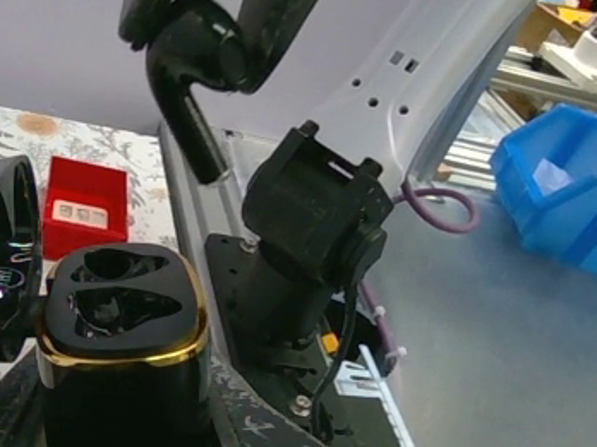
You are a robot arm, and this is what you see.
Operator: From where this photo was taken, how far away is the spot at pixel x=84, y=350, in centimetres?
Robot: 8.4
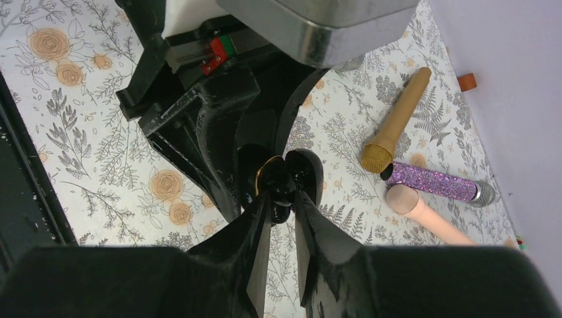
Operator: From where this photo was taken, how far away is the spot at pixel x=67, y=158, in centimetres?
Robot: 33.4
